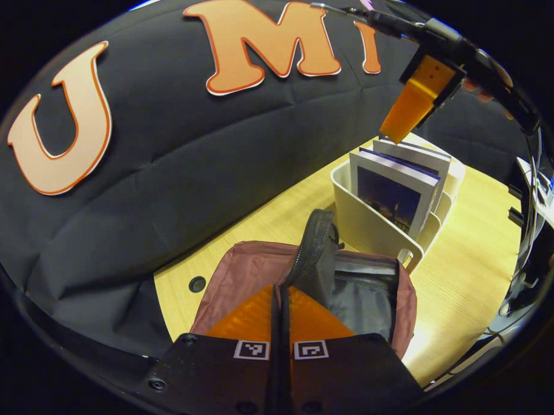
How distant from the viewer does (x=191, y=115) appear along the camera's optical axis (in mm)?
284

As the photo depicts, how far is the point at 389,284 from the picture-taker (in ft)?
0.947

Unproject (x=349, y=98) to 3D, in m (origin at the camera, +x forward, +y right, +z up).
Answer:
(0.488, 0.229, 0.387)

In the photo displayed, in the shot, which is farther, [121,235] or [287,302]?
[121,235]

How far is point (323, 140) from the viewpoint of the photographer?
54.3 centimetres

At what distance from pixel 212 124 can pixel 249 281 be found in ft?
1.116

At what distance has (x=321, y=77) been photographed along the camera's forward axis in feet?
1.242

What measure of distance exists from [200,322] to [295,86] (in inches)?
22.42

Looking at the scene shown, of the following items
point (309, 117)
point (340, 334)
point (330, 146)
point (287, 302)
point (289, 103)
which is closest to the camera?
point (340, 334)

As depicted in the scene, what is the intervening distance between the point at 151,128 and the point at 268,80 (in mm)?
250

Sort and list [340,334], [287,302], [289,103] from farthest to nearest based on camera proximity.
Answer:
1. [289,103]
2. [287,302]
3. [340,334]

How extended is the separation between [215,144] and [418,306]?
54.6 centimetres

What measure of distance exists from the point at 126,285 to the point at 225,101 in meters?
0.616

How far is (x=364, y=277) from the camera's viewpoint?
0.310 metres

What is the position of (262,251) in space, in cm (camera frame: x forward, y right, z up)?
(36.0, -2.8, -9.5)

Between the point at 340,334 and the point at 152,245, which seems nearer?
the point at 340,334

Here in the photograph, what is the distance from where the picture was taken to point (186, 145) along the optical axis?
1.026 feet

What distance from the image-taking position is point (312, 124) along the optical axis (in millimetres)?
473

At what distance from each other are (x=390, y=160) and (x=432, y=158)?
0.090 meters

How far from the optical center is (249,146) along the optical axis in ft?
1.324

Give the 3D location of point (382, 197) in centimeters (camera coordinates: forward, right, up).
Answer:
(30.1, 18.3, 2.0)

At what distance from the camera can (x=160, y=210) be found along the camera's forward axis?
1.152 feet

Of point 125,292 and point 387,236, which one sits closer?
point 387,236
